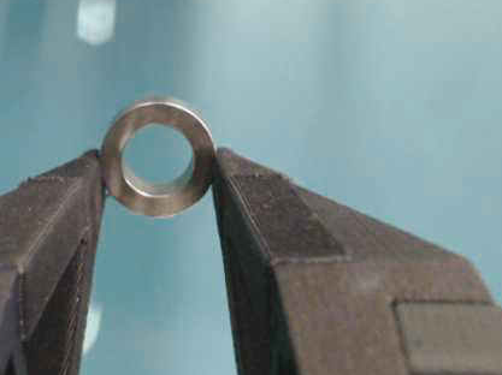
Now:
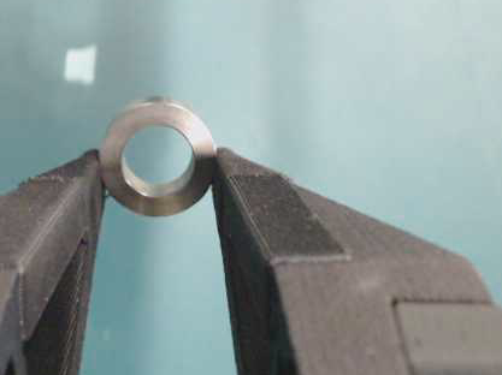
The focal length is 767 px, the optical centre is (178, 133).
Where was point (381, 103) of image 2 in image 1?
out of view
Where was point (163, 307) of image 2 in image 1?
hidden
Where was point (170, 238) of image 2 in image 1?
[213, 79]
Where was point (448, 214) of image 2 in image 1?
out of view
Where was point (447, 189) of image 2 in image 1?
out of view
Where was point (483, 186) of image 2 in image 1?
out of view
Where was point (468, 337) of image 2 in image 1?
on the gripper
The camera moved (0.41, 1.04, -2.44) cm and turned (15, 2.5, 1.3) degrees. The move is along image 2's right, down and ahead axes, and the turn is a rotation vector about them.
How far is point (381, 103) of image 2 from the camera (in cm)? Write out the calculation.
In image 1: out of view, so can't triangulate
Estimated depth ≈ 32.1 cm
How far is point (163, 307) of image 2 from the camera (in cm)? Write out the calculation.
In image 1: hidden, so can't triangulate
Estimated depth ≈ 25.7 cm
